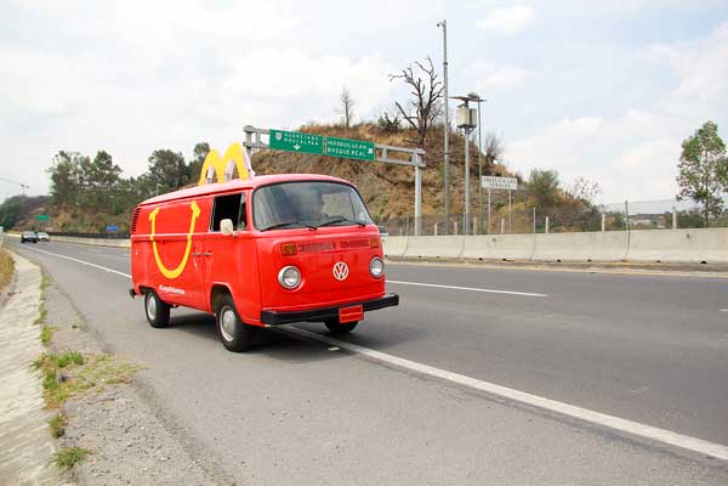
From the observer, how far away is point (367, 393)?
4945 millimetres

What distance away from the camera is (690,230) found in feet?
48.8

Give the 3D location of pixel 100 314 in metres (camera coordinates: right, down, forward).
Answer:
(-5.27, 1.42, 11.23)

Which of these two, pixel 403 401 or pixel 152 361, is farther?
pixel 152 361

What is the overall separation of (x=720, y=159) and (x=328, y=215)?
51476 millimetres

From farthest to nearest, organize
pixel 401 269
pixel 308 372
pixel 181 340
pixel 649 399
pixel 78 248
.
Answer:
pixel 78 248
pixel 401 269
pixel 181 340
pixel 308 372
pixel 649 399

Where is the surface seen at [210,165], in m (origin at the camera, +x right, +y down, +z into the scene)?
(-4.35, -2.18, 15.95)

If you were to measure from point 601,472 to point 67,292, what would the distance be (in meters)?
15.9

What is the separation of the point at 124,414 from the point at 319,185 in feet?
11.4

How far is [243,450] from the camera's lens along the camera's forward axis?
3805 millimetres

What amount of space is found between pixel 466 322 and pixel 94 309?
825cm

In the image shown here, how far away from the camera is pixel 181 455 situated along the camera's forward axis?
3.79 metres

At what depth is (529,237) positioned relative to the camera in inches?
762

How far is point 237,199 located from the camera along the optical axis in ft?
22.7

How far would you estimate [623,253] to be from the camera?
643 inches

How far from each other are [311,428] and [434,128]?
49.4 metres

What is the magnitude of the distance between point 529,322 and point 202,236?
15.2 ft

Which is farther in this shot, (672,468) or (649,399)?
(649,399)

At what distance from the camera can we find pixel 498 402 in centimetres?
448

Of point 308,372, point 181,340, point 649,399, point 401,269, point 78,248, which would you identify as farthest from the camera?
point 78,248

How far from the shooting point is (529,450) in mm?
3549

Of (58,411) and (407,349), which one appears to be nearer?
(58,411)

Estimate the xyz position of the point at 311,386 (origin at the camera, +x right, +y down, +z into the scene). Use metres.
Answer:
(-0.49, 1.34, 5.23)
